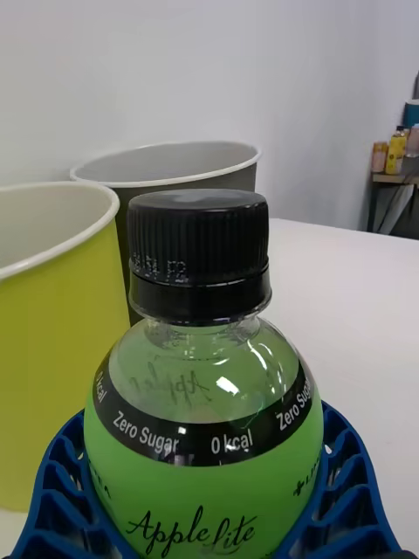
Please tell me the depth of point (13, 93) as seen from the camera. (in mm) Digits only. 331
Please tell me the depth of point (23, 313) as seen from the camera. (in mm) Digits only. 181
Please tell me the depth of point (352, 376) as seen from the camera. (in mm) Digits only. 387
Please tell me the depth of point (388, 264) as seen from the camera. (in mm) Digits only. 591
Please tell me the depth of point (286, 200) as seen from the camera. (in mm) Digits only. 887
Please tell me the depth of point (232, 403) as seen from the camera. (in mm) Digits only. 85
